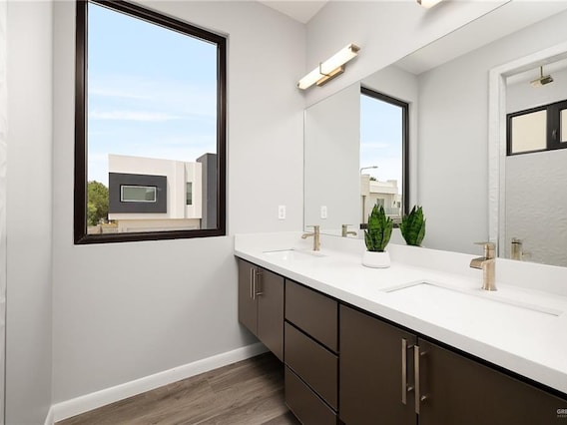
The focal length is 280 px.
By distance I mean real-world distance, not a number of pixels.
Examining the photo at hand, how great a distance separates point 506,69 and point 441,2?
49 centimetres

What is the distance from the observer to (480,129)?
3.94 ft

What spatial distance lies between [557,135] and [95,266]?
2.16 m

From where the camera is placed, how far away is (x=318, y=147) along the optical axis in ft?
7.24

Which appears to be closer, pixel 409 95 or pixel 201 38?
pixel 409 95

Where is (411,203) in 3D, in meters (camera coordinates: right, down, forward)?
(0.69, -0.05, 1.49)

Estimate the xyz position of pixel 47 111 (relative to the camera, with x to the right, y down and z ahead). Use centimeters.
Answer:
(-108, -46, 134)

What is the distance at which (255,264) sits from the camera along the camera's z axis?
1.77 m

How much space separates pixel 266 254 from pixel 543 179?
148cm

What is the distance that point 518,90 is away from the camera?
106 cm

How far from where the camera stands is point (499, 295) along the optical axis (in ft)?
3.17

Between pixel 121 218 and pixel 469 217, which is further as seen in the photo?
pixel 121 218

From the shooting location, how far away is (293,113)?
7.35ft

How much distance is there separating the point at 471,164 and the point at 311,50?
157cm

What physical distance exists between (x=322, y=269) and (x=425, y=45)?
48.7 inches

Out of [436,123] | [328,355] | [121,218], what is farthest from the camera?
[121,218]

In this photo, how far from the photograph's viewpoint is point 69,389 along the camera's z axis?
1525mm

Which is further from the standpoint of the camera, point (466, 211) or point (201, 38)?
point (201, 38)

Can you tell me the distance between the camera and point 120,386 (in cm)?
165

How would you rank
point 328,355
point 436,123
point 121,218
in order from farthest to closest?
point 121,218 → point 436,123 → point 328,355

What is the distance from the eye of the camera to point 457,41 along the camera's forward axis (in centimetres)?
128

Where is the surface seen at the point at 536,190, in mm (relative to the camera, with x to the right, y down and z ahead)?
(946, -84, 1016)

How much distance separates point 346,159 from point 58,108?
1678mm
